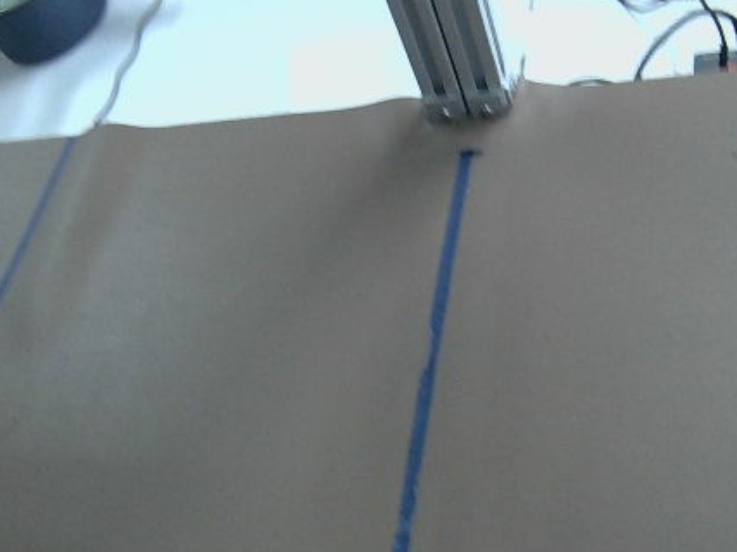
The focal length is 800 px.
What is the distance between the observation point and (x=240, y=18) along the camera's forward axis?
986 mm

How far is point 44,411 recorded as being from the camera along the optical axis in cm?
61.0

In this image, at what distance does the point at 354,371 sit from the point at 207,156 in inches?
10.85

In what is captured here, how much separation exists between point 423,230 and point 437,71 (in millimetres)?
115

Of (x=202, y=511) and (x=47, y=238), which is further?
(x=47, y=238)

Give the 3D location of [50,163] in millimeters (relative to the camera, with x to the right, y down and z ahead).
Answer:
(-301, -107, 782)

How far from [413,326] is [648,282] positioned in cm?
15.4

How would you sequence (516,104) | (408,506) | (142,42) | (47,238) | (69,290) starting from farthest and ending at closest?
(142,42), (47,238), (69,290), (516,104), (408,506)

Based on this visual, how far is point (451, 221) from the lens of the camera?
574 mm

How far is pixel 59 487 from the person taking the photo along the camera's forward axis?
56.5 centimetres

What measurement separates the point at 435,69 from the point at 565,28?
265mm

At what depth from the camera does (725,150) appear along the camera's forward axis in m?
0.527

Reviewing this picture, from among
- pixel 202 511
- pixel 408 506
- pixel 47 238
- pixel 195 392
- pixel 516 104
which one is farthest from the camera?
pixel 47 238

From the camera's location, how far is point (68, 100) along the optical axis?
101.5 cm

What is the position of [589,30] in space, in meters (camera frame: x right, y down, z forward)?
(0.213, -0.237, 0.773)

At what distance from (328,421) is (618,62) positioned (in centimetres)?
44.5

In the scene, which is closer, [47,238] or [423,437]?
[423,437]

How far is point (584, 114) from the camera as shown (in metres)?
0.585

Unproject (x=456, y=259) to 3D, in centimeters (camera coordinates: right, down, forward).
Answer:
(6.1, -1.1, 55.5)

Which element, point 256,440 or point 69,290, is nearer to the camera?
point 256,440

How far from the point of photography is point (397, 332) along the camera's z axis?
21.16 inches

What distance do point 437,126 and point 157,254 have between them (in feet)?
0.815

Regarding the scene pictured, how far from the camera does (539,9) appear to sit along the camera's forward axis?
81.0 centimetres
